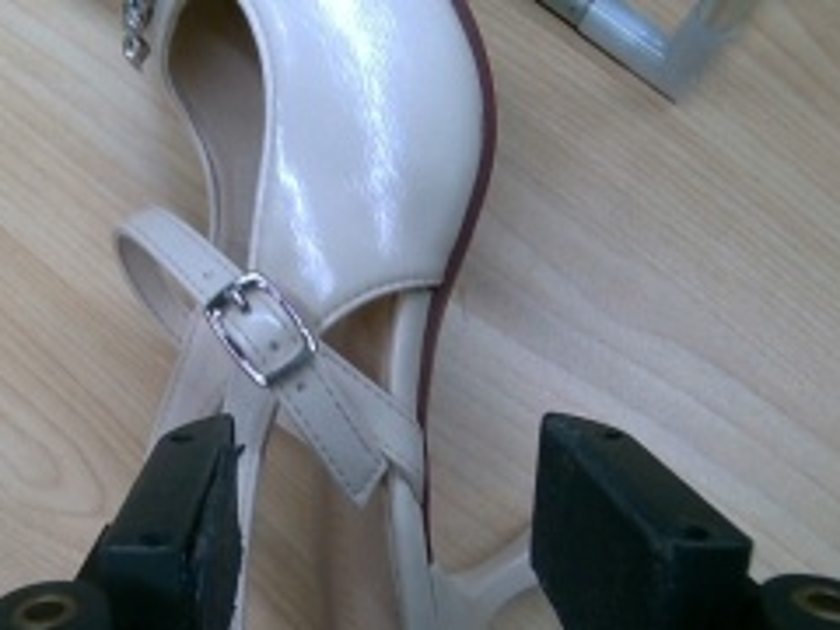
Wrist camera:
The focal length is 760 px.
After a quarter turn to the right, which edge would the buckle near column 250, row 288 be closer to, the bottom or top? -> top
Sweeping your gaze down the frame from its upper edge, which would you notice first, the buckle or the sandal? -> the sandal
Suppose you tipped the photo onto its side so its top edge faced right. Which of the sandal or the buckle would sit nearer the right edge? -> the sandal
